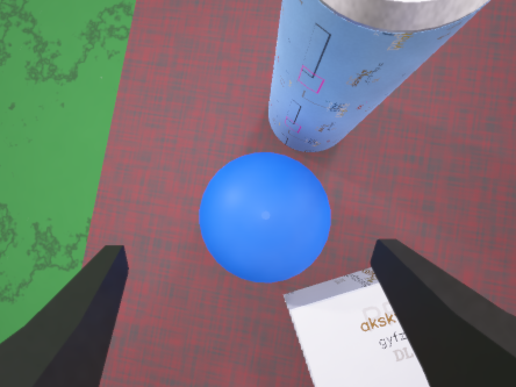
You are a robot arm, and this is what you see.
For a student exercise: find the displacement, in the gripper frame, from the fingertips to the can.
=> Estimate: 2.7 cm right, 5.5 cm up and 1.7 cm forward.
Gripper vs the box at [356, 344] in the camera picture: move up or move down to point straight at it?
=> Should be down.
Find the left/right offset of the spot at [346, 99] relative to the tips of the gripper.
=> Close to 3.7 cm right.
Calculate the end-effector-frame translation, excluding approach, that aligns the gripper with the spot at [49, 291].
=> About 12.5 cm left and 9.8 cm down.
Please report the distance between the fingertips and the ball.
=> That's about 3.8 cm.
